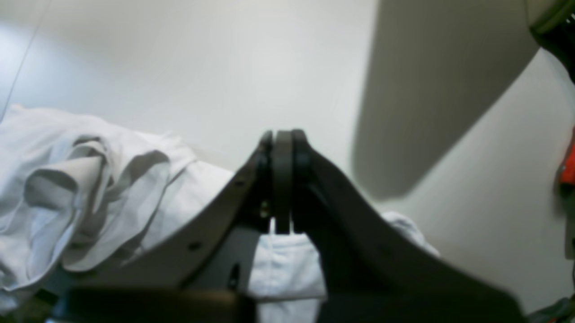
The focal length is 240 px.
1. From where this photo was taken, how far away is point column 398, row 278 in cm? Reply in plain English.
From where the picture was taken, point column 398, row 278 is about 5 centimeters away.
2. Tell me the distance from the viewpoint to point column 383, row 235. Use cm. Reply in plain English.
Along the camera's viewing axis, point column 383, row 235 is 6 centimeters out.
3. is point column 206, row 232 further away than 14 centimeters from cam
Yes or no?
no
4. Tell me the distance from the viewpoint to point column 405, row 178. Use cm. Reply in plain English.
The distance between the lens and point column 405, row 178 is 23 centimeters.
